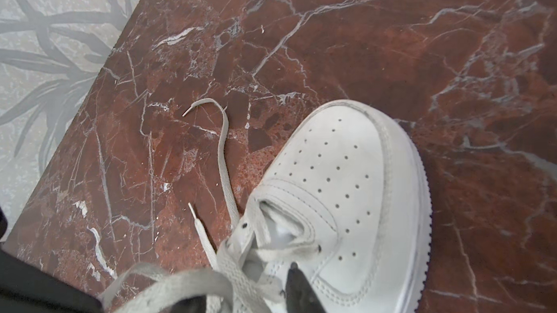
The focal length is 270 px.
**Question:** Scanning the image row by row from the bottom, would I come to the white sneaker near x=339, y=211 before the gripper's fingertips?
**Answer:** no

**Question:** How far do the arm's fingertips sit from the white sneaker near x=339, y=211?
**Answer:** 6.5 cm

